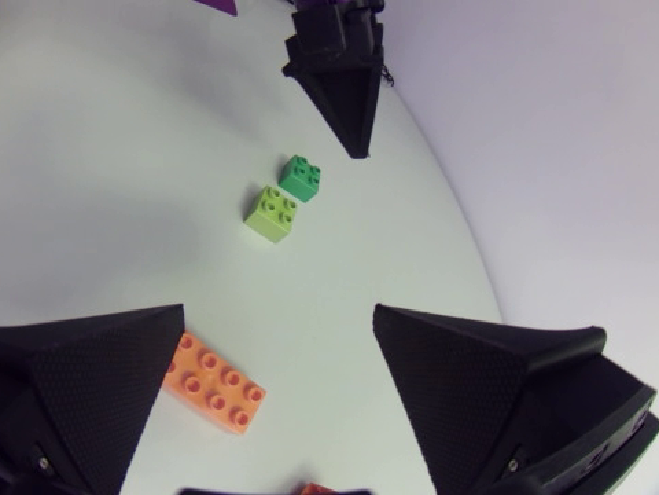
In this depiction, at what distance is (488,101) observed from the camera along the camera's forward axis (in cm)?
62.3

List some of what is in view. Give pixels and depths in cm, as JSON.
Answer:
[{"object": "orange brick", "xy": [214, 385], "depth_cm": 14.4}]

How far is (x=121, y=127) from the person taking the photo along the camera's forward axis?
18.3 cm

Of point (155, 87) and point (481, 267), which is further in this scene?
point (481, 267)

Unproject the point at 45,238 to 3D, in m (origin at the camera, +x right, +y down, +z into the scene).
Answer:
(-0.155, -0.003, 0.120)

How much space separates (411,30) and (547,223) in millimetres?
676

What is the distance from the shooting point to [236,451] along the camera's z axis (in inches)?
5.90

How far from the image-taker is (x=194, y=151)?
0.23 meters

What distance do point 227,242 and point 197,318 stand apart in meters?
0.06

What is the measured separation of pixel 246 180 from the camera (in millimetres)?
251

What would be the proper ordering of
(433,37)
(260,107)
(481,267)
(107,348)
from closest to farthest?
(107,348) < (260,107) < (481,267) < (433,37)

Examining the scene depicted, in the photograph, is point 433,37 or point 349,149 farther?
point 433,37

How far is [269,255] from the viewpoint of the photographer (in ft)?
0.77

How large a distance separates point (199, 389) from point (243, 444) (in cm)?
5.3

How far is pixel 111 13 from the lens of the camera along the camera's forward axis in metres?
0.22

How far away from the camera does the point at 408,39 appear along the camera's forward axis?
0.78 m

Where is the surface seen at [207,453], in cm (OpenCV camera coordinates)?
(-6.3, 11.7, 13.8)

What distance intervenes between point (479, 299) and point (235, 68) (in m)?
0.54
